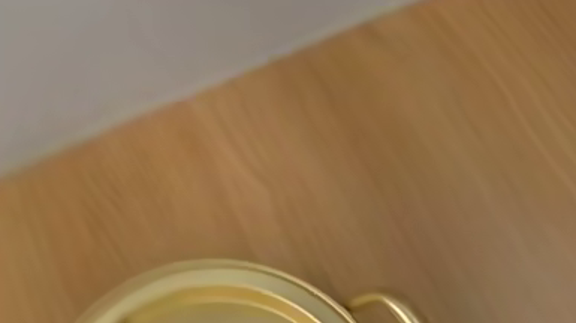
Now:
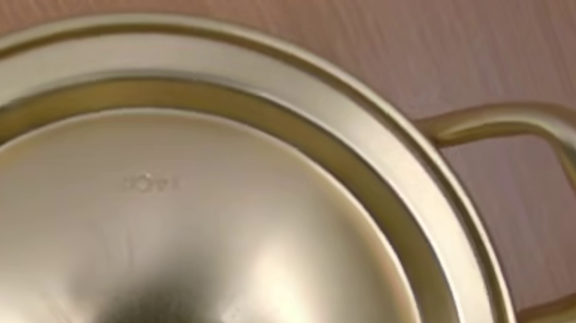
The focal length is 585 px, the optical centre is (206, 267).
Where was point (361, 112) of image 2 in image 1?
[311, 297]
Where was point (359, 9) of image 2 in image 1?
[338, 244]
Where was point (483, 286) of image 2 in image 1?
out of view
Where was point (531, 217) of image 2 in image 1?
out of view
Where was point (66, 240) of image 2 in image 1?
out of view
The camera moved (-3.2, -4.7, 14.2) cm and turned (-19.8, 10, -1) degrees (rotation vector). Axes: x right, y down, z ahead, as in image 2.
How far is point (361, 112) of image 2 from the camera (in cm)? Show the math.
In image 1: (311, 297)
Lens distortion: small
Corrected for the turn = (311, 297) rotated by (19.8, -10, 1) degrees = (210, 91)
Parallax in x = 210 - 361 = -151 px
Pixels from centre = 210 - 206 = 4 px
Depth = (focal length · move right - pixels from centre · move ahead) / parallax = (585 · (-3.2) - 4 · 14.2) / (-151) = (-1872 - 56.8) / (-151) = -1928.8 / (-151) = 12.8 cm
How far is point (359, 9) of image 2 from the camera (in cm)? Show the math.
In image 1: (338, 244)
Lens distortion: small
Corrected for the turn = (338, 244) rotated by (19.8, -10, 1) degrees = (241, 34)
Parallax in x = 241 - 359 = -118 px
Pixels from centre = 241 - 206 = 35 px
Depth = (focal length · move right - pixels from centre · move ahead) / parallax = (585 · (-3.2) - 35 · 14.2) / (-118) = (-1872 - 497) / (-118) = -2369 / (-118) = 20.1 cm
